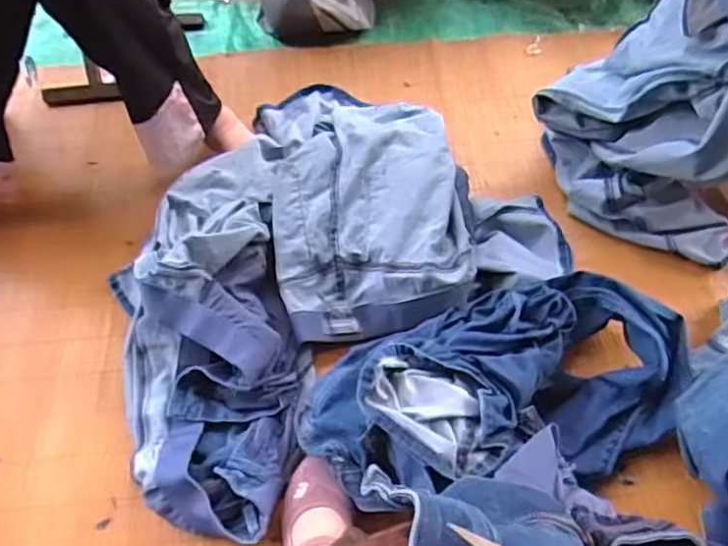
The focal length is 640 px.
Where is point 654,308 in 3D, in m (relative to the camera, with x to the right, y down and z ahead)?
(0.384, 0.047, 0.848)

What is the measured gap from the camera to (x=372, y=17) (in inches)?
57.90

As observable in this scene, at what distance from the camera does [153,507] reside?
75.2 centimetres

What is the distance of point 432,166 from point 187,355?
0.464 meters

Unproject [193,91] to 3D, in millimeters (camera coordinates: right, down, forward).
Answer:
(-276, -293, 1030)

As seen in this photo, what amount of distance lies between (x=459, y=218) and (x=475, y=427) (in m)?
0.350

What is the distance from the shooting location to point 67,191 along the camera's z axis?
1156 millimetres

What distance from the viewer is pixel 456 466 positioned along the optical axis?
727 millimetres

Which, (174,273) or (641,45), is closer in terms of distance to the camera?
(174,273)

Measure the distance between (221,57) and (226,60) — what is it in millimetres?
18

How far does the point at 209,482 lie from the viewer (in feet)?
2.496

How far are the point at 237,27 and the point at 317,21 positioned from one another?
0.227m

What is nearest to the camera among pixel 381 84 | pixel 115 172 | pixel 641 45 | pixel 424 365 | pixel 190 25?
pixel 424 365

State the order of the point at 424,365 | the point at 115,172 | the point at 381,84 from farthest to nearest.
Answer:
the point at 381,84 > the point at 115,172 > the point at 424,365

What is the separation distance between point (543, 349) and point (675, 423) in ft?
0.567

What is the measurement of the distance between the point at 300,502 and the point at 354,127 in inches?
23.96

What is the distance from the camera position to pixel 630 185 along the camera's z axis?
102.0cm

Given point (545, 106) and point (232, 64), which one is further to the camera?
point (232, 64)

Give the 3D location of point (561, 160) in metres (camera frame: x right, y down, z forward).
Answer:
(0.343, -0.196, 1.117)

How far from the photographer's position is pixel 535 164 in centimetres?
116.3

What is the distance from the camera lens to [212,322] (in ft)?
2.781

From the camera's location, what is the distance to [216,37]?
58.83 inches

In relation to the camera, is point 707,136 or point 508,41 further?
point 508,41
